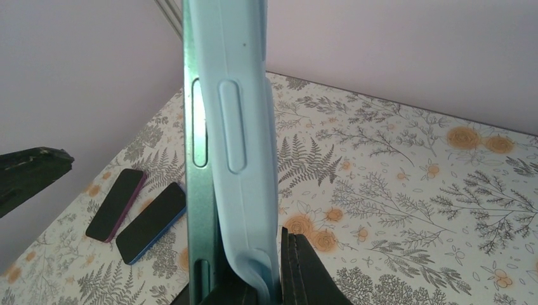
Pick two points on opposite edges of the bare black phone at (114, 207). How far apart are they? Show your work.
Actual span: about 14.6 cm
Opposite edges: (96, 239), (136, 170)
Span in pixels = sqrt((136 - 96)^2 + (239 - 170)^2) = 80 px
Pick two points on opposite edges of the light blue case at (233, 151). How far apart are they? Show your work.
Actual span: about 1.3 cm
Opposite edges: (209, 153), (275, 149)
Span in pixels = sqrt((275 - 209)^2 + (153 - 149)^2) = 66 px
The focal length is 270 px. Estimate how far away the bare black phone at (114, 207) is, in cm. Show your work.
Distance = focal length * actual span / span in pixels = 270 * 14.6 / 80 = 49.3 cm
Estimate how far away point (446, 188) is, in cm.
35.0
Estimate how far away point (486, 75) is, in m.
0.33
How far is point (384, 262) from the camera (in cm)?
32.7
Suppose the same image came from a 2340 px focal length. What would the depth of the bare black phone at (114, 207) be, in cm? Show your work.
Distance = focal length * actual span / span in pixels = 2340 * 14.6 / 80 = 427.1 cm
